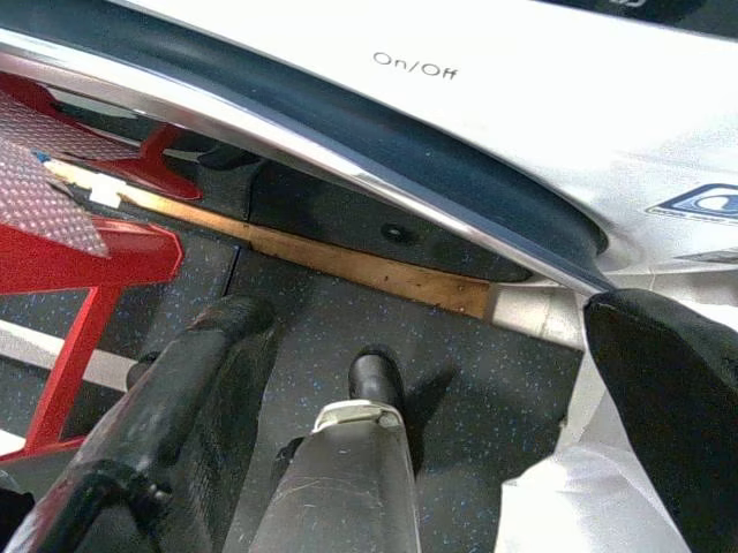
1. What's the depth of point [445, 459] in this frame? Round it.
0.62 m
2. What's the depth of point [247, 447] in this frame? Round it.
0.08 m
3. What's the depth of point [668, 365] in this frame? Round it.
0.08 m
